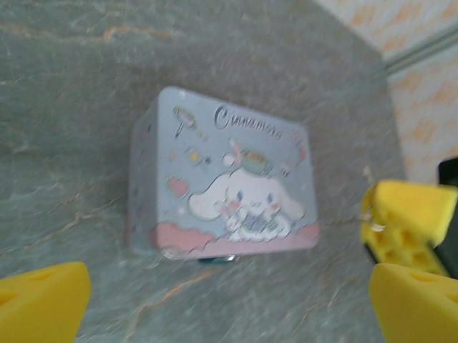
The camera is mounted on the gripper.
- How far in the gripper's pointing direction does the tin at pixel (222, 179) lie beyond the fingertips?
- About 5.2 in, forward only.
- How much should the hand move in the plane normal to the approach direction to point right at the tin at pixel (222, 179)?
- Move 0.2 in to the left and 1.2 in down.
